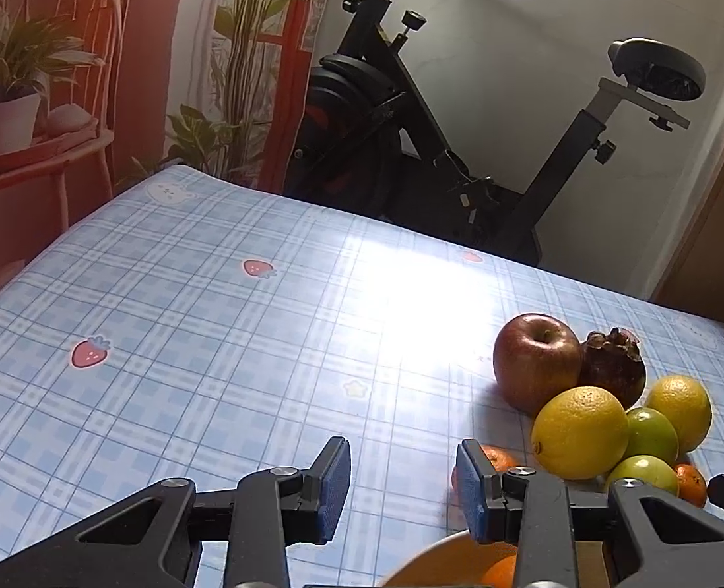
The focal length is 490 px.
what is distance of pixel (352, 583) to the camera
In mm, please. Leave out the unit. -> 198
What's the camera's distance to pixel (365, 387)? In mm, please. Leave out the unit. -> 310
How far is pixel (362, 507) from where the picture was taken? In mm, please. Leave out the unit. -> 235
At what distance from the camera does pixel (214, 310) appear? In mm, please. Leave out the unit. -> 343
Compute the depth of pixel (408, 382) in camera coordinates. In mm, please. Leave out the unit. -> 323
